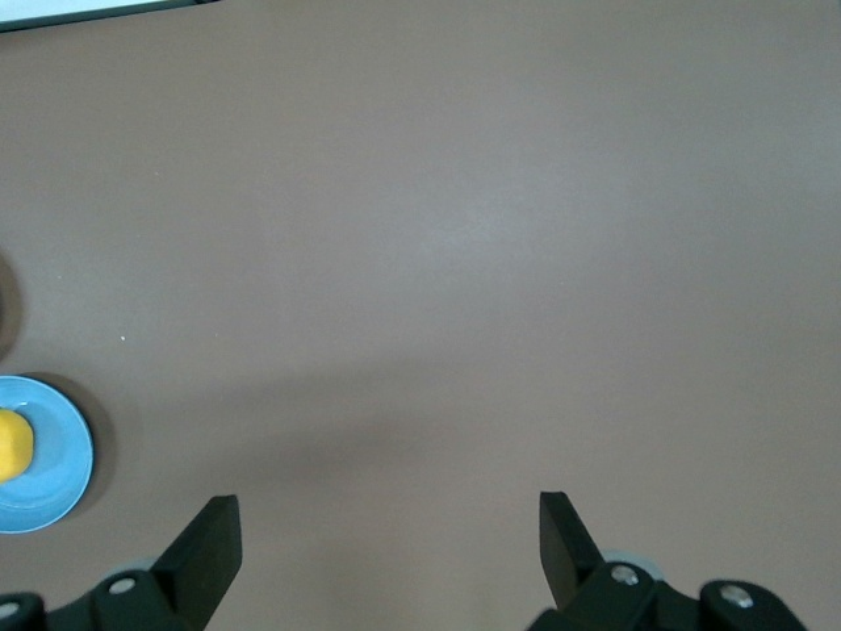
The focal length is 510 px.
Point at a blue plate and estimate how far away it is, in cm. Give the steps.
Pixel: (59, 460)
Edge pixels: (46, 384), (46, 525)
Apparent span = 525 − 384 = 141 px
True span ≈ 17.7 cm
Depth = focal length × true span / apparent span = 510 × 17.7 / 141 = 64.0 cm
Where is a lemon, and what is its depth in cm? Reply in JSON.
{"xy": [11, 444], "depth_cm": 59.2}
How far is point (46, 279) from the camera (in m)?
0.634
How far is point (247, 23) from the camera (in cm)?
61.7
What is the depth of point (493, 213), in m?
0.638
